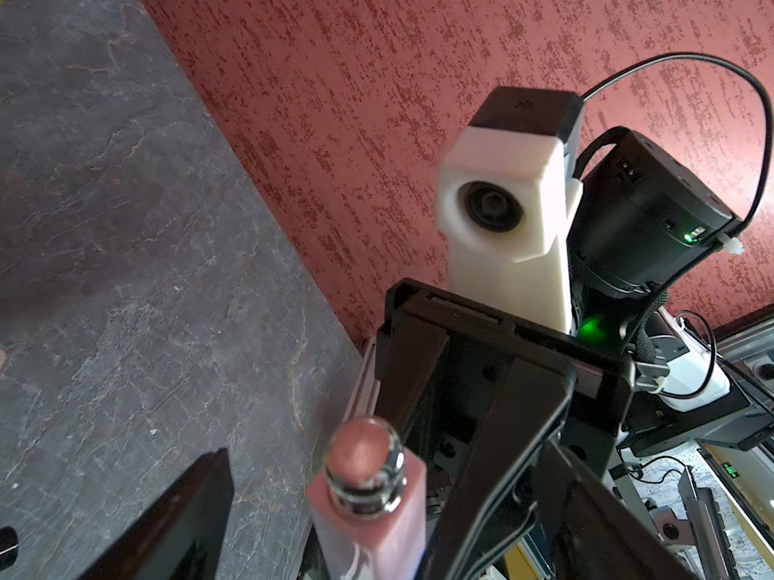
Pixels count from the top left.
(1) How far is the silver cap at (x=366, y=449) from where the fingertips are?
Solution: 1.9 cm
